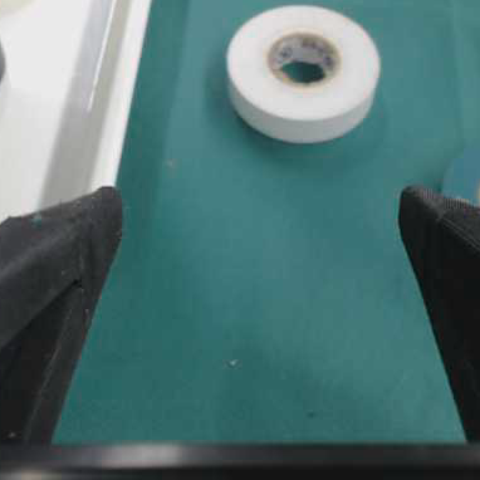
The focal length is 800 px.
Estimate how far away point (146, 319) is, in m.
0.34
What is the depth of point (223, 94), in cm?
40.8
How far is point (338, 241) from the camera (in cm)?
36.2
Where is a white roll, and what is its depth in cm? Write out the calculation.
Location: (289, 109)
Edge pixels: (229, 74), (378, 74)
Size in pixels = 378 − 229 = 149 px
True size ≈ 7.3 cm
Depth = focal length × true size / size in pixels = 800 × 7.3 / 149 = 39.2 cm
